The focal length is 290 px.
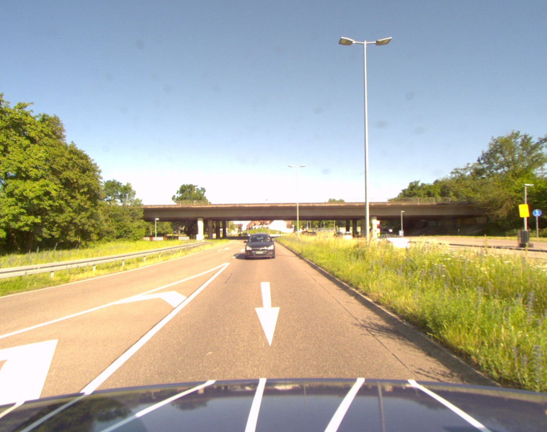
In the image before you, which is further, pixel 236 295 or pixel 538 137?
pixel 538 137

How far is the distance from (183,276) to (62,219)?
14335 millimetres

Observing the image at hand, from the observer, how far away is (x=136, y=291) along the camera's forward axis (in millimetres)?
8668

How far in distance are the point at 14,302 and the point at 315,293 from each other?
852cm

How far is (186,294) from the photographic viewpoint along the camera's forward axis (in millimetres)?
7897

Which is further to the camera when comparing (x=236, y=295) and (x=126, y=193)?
(x=126, y=193)

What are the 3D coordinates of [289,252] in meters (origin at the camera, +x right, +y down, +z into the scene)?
(1.08, 2.77, 21.50)

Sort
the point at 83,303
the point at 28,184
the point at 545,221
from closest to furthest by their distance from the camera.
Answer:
the point at 83,303
the point at 28,184
the point at 545,221

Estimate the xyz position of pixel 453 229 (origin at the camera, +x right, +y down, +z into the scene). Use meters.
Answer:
(40.02, 3.17, 66.54)

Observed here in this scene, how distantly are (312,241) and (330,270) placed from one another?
1402cm

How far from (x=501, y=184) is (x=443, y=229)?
25859 mm

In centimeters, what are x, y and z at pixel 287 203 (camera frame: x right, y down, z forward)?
(245, -225, 5515)

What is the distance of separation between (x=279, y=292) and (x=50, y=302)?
634 centimetres

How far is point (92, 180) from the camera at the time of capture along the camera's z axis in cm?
2163

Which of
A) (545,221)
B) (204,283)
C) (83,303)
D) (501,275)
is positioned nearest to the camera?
(501,275)

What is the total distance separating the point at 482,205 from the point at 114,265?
6120cm

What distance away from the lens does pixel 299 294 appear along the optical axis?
302 inches

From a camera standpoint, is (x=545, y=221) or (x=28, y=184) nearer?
(x=28, y=184)

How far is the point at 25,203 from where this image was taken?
16998 millimetres

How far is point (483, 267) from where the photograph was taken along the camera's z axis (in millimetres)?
5548

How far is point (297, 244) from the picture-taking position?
79.8 feet

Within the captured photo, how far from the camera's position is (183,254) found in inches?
840

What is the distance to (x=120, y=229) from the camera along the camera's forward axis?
4645 centimetres
